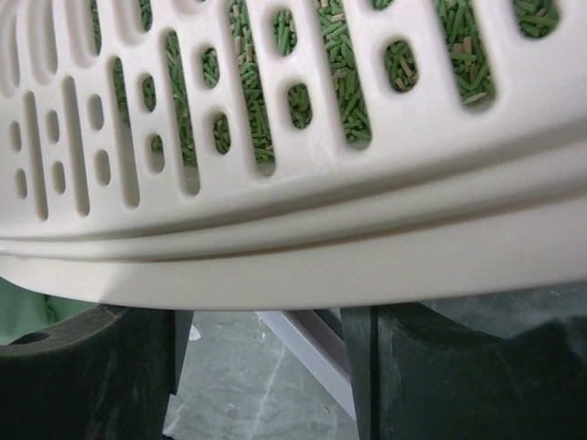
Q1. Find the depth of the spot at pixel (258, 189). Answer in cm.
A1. 6.7 cm.

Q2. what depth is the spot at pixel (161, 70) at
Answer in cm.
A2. 7.0 cm.

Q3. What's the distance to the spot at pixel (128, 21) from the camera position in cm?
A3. 7.2 cm.

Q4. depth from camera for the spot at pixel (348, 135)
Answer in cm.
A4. 6.1 cm.

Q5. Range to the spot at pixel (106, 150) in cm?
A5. 7.6 cm.

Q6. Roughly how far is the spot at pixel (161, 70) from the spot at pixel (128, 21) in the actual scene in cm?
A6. 1.2 cm.

